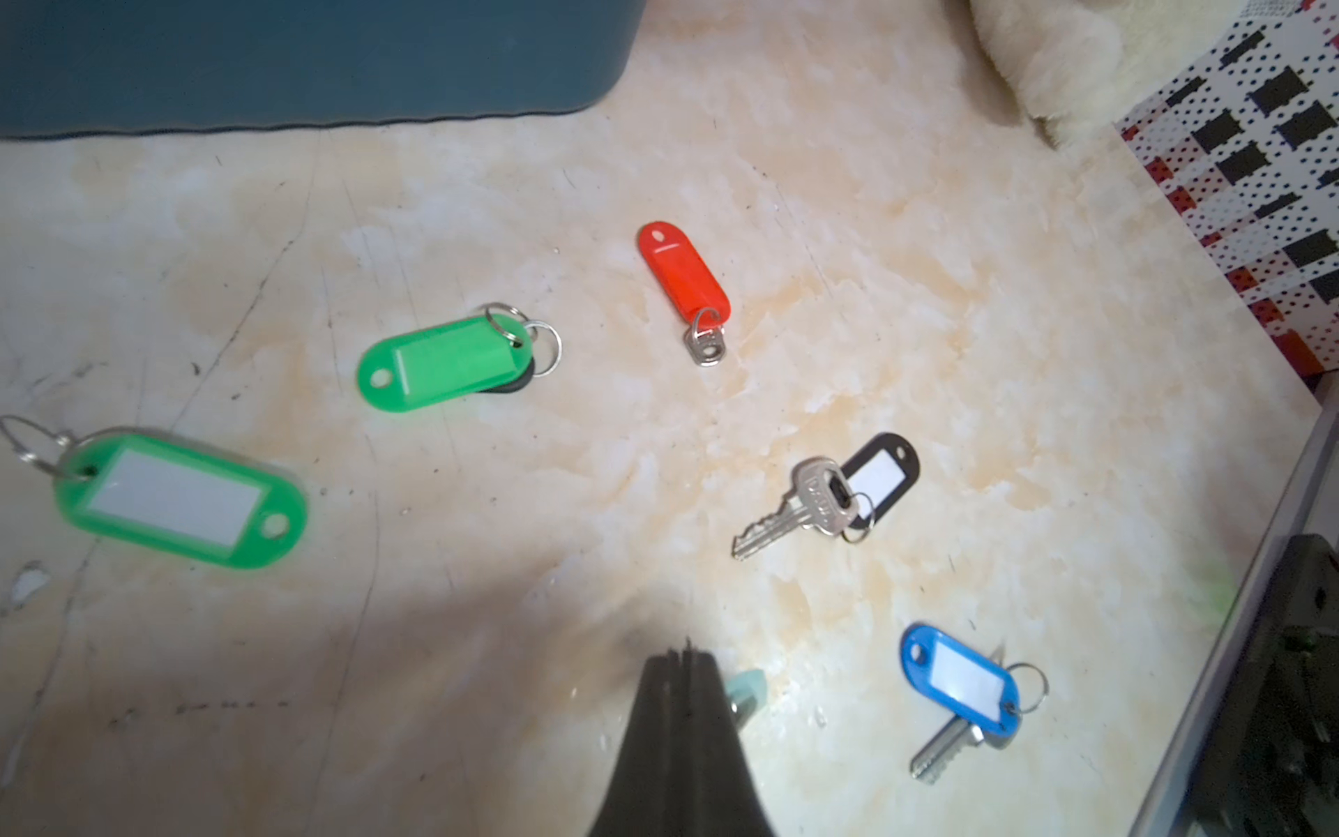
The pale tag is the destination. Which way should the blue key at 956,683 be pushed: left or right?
Left
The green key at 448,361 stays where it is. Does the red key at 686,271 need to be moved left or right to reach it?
Left
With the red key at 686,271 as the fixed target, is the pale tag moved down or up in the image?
Up
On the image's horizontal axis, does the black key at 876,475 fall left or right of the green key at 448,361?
Right
